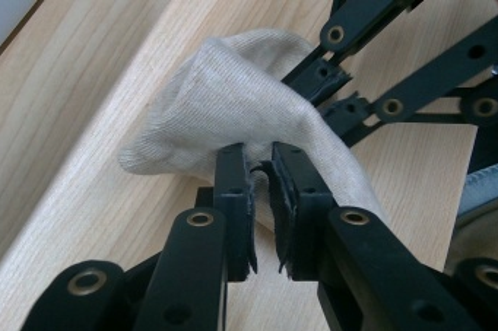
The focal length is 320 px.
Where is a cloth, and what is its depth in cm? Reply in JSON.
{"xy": [224, 105], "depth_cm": 8.4}
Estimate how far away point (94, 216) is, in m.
0.12
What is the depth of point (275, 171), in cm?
9.1
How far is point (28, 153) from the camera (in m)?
0.12
